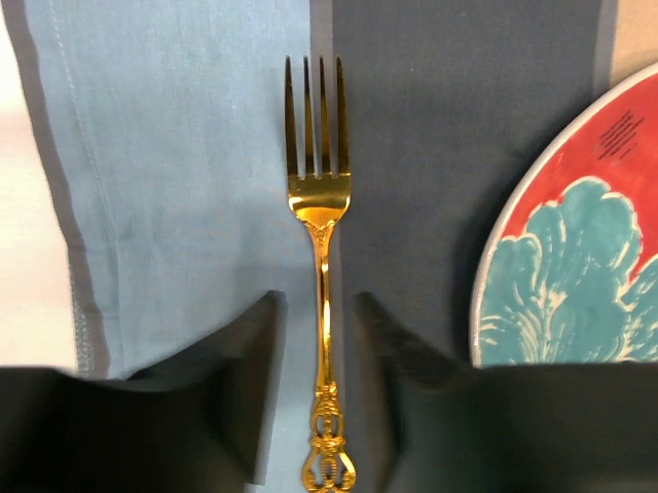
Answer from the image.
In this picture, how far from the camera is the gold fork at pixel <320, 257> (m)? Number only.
0.163
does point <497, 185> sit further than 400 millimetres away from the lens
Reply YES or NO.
NO
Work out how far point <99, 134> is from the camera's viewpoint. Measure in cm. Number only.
15.5
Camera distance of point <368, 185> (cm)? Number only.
16.2
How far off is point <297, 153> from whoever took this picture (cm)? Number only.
15.8
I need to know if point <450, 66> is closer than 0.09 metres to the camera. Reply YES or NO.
NO
